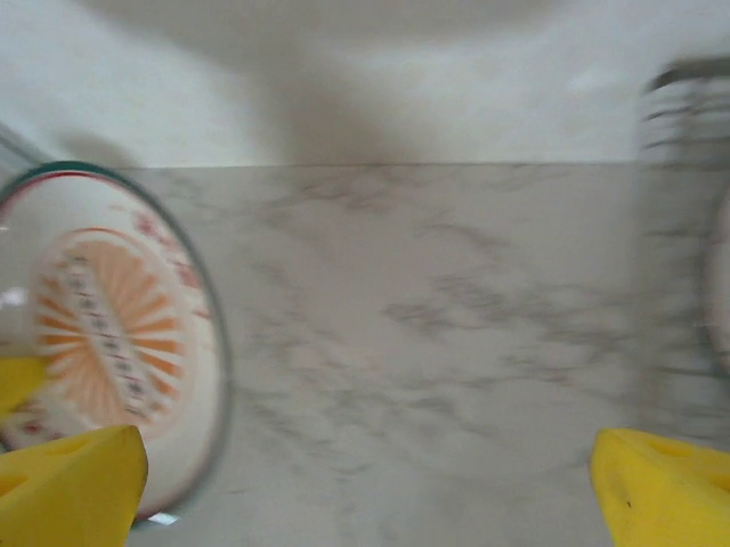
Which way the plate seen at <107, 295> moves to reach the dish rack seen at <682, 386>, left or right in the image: right.
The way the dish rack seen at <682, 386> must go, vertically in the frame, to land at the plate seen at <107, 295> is up.
